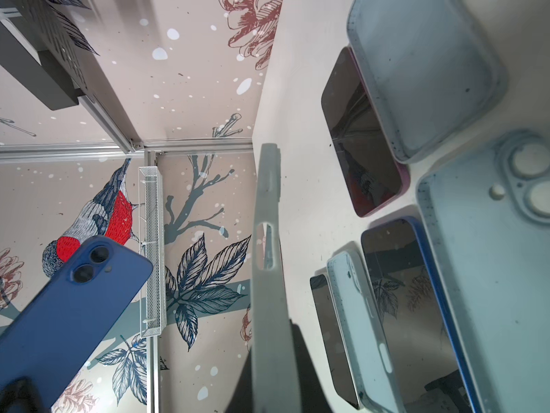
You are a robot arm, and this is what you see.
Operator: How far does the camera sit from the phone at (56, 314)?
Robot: About 0.198 m.
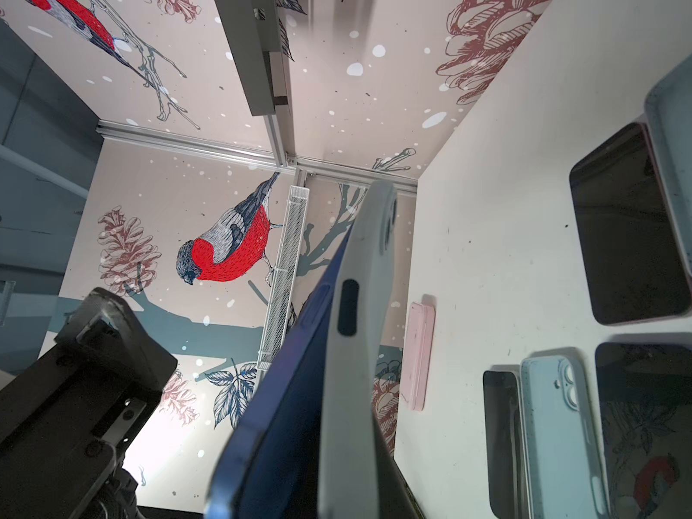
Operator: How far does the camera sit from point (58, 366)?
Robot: About 0.174 m.
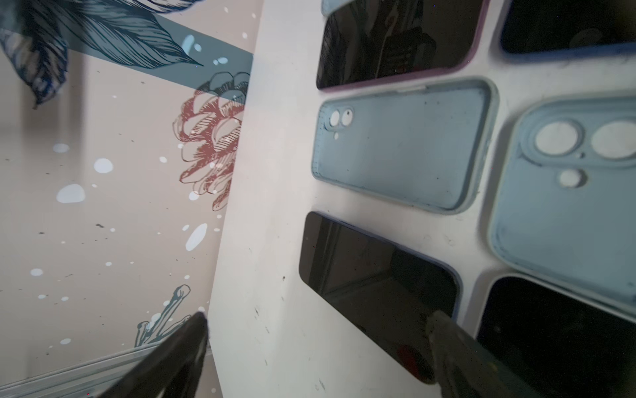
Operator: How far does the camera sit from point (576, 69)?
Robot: About 0.100 m.
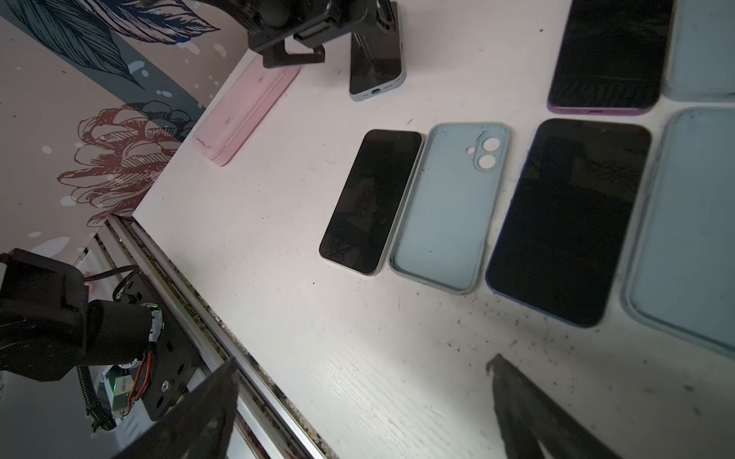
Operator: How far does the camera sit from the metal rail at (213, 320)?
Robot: About 0.309 m.
